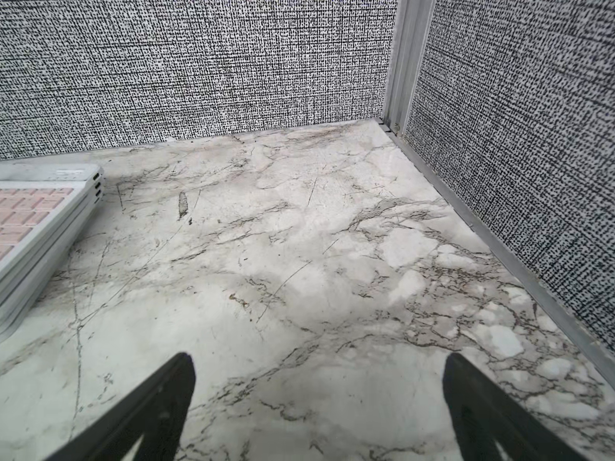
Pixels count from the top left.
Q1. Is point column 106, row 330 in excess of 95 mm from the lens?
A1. yes

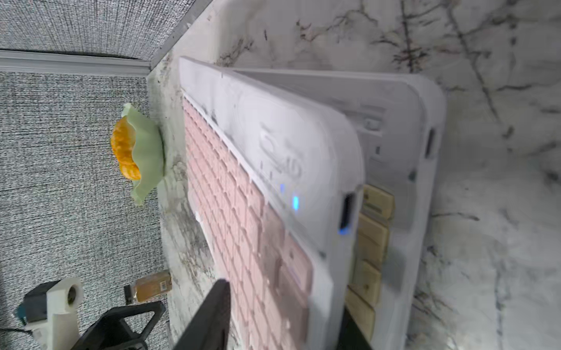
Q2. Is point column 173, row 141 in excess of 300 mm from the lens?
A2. yes

